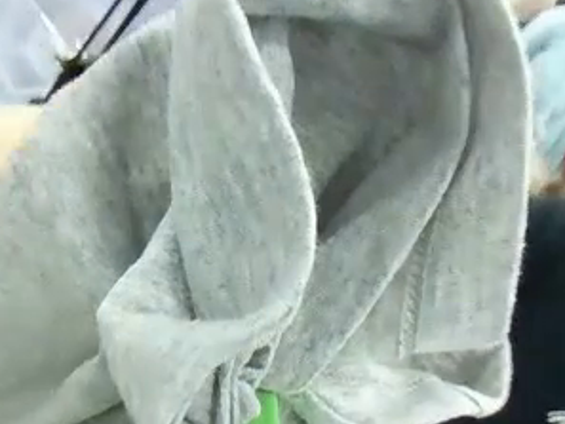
Tell me the distance from the viewpoint to pixel (77, 59). Answer in m. Format: JSON
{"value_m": 1.44}
Pixel (564, 227) — depth? Answer in m. Format: JSON
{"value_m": 0.56}
From the camera's point of view, is pixel (552, 153) more than 0.7 meters away? Format: JSON
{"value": true}
